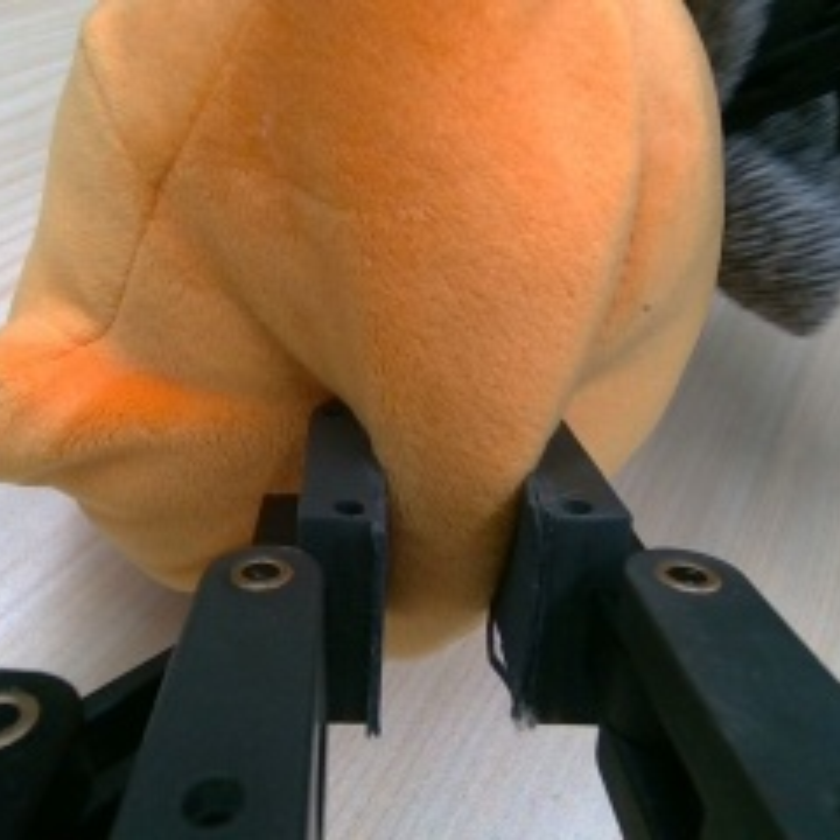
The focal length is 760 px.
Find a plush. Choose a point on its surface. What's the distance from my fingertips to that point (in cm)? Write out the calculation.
Where the fingertips would meet: pixel (429, 470), depth ≈ 11.4 cm
Plush: pixel (393, 264), depth ≈ 7.8 cm
Forward = object depth - fingertip depth = 7.8 - 11.4 = -3.6 cm
Right of the fingertips ≈ -0.7 cm
Down from the fingertips ≈ -2.3 cm
Total distance = √(forward² + right² + down²) = √((-3.6)² + (-0.7)² + (-2.3)²) = 4.3 cm
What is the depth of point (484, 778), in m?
0.146
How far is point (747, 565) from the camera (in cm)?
19.6
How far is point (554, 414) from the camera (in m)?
0.084
